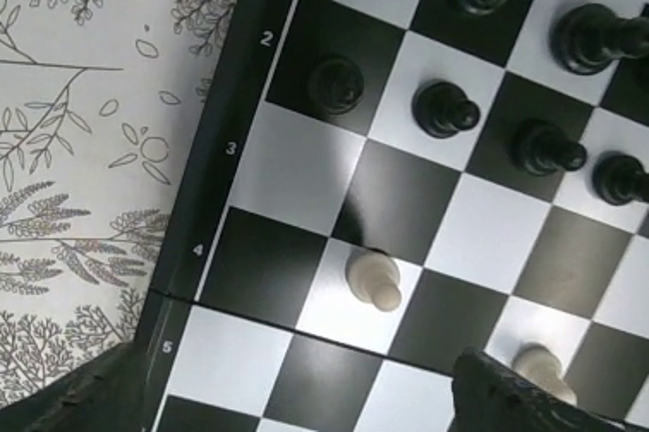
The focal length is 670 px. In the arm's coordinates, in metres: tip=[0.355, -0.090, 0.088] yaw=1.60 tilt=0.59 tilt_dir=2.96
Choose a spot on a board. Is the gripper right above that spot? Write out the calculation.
Board: pixel (266, 174)
Going straight down, the gripper lands at: (272, 281)
Gap right in the image ≈ -0.001 m
Gap up in the image ≈ 0.033 m
Image right, in the arm's axes = (cos(yaw), sin(yaw)) = (cos(1.60), sin(1.60)) = (-0.029, 1.000)
Image up, in the arm's axes = (-sin(yaw), cos(yaw)) = (-1.000, -0.029)
Move = gap right · image right + gap up · image up = -0.001 · (-0.029, 1.000) + 0.033 · (-1.000, -0.029) = (-0.033, -0.002) m
Goal = tip + move = (0.355, -0.090) + (-0.033, -0.002) = (0.322, -0.092) m
Length of the move = √((-0.033)² + (-0.002)²) = 0.033 m
Lined up (within 0.02 m)? 0.033 ≥ 0.02, so no
